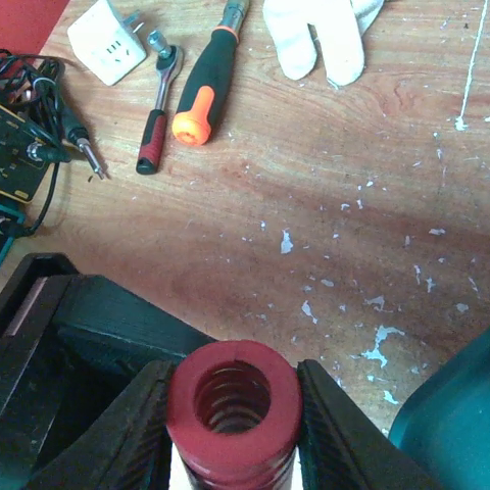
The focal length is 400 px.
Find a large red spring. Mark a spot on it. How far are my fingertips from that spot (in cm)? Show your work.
Where the fingertips would meet: at (236, 379), depth ≈ 9.6 cm
Large red spring: at (234, 402), depth ≈ 10.2 cm
Ahead = object depth − fingertip depth = 10.2 − 9.6 = 0.6 cm
Right of the fingertips ≈ 0.0 cm
Down from the fingertips ≈ 0.8 cm
Straight-line distance = √(ahead² + right² + down²) = √(0.6² + 0.0² + 0.8²) = 1.0 cm
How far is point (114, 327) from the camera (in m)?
0.109
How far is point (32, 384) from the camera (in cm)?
10.2
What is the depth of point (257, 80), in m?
0.361
